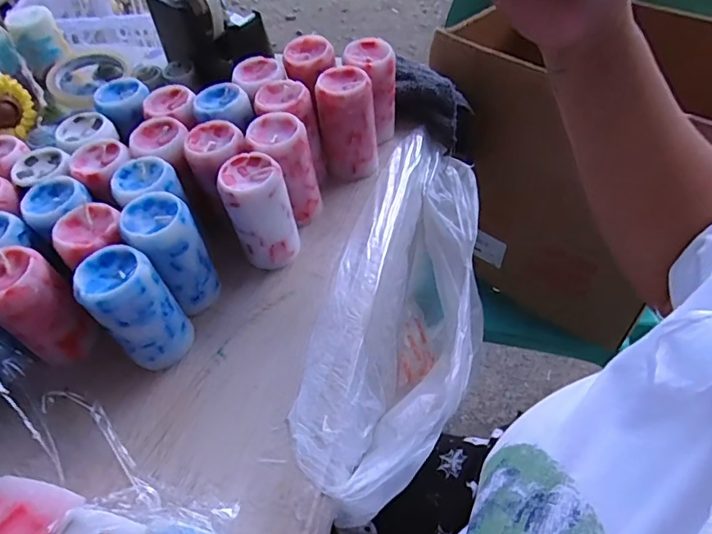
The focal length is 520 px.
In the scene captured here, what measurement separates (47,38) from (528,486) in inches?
25.91

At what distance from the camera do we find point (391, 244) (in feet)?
1.569

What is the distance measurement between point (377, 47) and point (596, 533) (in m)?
0.443

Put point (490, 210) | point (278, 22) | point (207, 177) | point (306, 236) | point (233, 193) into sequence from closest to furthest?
point (233, 193)
point (207, 177)
point (306, 236)
point (490, 210)
point (278, 22)

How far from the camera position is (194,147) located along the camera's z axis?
1.430ft

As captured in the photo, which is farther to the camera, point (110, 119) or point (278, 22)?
point (278, 22)

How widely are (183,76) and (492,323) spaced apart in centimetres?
53.9

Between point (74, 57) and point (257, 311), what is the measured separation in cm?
41.2

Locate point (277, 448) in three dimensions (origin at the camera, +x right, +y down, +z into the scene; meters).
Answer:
(-0.054, 0.124, 0.357)

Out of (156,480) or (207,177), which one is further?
(207,177)

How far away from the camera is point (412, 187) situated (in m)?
0.527

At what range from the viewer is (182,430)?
0.373 metres

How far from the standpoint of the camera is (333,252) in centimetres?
46.4

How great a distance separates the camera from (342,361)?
39.5 cm

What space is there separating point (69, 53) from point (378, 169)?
0.391m

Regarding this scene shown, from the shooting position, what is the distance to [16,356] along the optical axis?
373 mm

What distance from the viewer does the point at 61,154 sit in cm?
45.4

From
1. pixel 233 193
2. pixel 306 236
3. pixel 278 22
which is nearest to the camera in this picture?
pixel 233 193

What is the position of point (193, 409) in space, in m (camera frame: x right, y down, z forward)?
(-0.119, 0.104, 0.383)

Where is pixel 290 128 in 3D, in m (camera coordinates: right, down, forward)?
(-0.054, -0.115, 0.431)

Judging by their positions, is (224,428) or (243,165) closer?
(224,428)

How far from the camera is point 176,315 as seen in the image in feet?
1.283

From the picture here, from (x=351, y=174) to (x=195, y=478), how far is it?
0.304 metres
